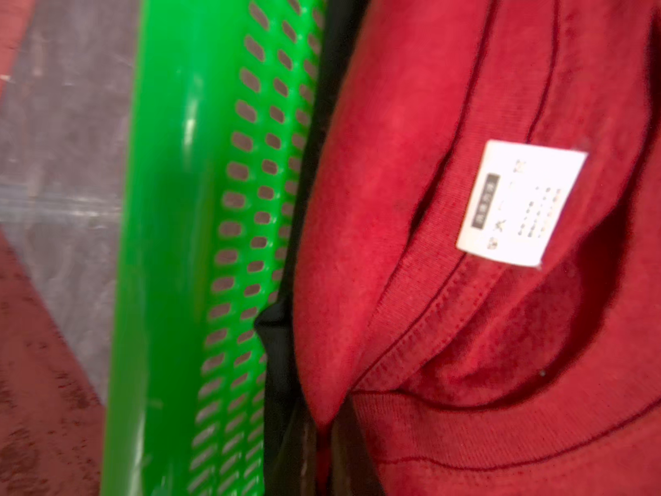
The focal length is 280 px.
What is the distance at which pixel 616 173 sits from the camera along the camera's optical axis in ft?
0.252

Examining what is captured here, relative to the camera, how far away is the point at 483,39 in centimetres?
7.3

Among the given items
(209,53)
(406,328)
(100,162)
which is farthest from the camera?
(100,162)

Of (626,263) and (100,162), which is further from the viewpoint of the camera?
(100,162)

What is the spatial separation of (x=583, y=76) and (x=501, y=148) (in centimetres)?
2.5

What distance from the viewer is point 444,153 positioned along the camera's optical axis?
0.263 ft

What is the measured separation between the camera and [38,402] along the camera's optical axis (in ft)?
0.815

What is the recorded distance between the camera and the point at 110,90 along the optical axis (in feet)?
0.663

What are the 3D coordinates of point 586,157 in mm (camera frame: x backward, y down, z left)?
(-75, -23, -68)

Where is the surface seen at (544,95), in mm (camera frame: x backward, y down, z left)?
(-74, -38, -56)

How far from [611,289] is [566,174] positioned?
33 millimetres

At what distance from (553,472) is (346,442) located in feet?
0.212

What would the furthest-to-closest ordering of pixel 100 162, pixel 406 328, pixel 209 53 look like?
pixel 100 162, pixel 406 328, pixel 209 53

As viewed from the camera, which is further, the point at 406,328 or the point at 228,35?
the point at 406,328

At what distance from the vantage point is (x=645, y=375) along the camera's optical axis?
0.079 m

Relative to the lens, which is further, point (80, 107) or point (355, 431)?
point (80, 107)

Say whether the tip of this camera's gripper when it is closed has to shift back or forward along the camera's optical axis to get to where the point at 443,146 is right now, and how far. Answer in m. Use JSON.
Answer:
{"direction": "back", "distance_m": 0.017}

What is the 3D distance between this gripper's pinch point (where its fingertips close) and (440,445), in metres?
0.038

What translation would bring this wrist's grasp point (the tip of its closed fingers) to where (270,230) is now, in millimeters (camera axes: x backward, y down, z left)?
(-1, -56, 19)

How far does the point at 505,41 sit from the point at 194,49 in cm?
7.9

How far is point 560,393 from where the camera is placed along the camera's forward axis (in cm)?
8.2

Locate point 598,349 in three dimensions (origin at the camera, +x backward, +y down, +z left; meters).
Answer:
(-0.080, 0.027, -0.075)

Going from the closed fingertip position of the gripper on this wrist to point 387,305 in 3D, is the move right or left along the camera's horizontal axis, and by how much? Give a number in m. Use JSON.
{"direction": "right", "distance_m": 0.021}

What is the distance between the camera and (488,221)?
0.263 feet

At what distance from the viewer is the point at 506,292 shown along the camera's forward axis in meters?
0.085

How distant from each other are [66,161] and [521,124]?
0.310 meters

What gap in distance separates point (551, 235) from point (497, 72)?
0.044 m
